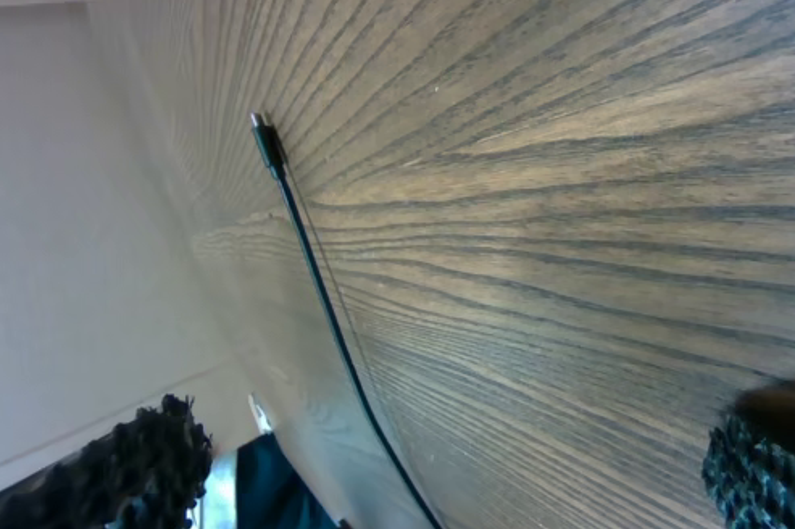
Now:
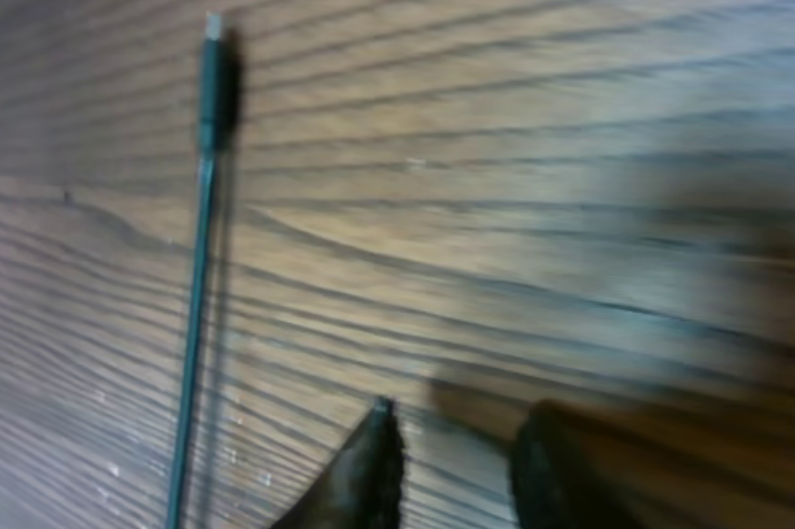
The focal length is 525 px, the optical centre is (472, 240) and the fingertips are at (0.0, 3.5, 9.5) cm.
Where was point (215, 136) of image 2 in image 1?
[276, 171]
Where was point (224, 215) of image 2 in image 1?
[302, 205]
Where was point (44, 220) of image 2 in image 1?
[271, 229]
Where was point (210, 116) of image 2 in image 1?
[268, 164]
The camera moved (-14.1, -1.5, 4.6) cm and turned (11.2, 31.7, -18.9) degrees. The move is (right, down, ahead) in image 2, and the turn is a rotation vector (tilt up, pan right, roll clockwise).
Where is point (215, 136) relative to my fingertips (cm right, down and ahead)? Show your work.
Same point in image 1: (276, 171)
Lens distortion: small
Corrected for the turn = (276, 171) rotated by (-11.2, -31.7, 18.9) degrees = (-144, 116)
Shift in x = -144 − 215 = -359 px
Pixels from centre = -144 − 472 = -616 px
Depth = (focal length × move right − pixels from centre × move ahead) / shift = (525 × (-14.1) − (-616) × 4.6) / (-359) = (-7402.5 − (-2833.6)) / (-359) = -4568.9 / (-359) = 12.7 cm
Right of the camera = (x − centre x) × depth / focal length = (215 − 472) × 12.7 / 525 = -6.2 cm
Down from the camera = (y − centre y) × depth / focal length = (136 − 240) × 12.7 / 525 = -2.5 cm
From the fingertips = (right, down, depth) − fingertips = (-6.2, -2.5, 12.7) − (0.0, 3.5, 9.5) = (-6.2, -6.0, 3.2) cm
Is that point where the fingertips would close? no
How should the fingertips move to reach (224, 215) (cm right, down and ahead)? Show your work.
Same point in image 1: (302, 205)
Lens distortion: small
Corrected for the turn = (302, 205) rotated by (-11.2, -31.7, 18.9) degrees = (-120, 176)
Shift in x = -120 − 224 = -344 px
Pixels from centre = -120 − 472 = -592 px
Depth = (focal length × move right − pixels from centre × move ahead) / shift = (525 × (-14.1) − (-592) × 4.6) / (-344) = (-7402.5 − (-2723.2)) / (-344) = -4679.3 / (-344) = 13.6 cm
Right of the camera = (x − centre x) × depth / focal length = (224 − 472) × 13.6 / 525 = -6.4 cm
Down from the camera = (y − centre y) × depth / focal length = (215 − 240) × 13.6 / 525 = -0.6 cm
From the fingertips = (right, down, depth) − fingertips = (-6.4, -0.6, 13.6) − (0.0, 3.5, 9.5) = (-6.4, -4.1, 4.1) cm
Is that point where the fingertips would close? no
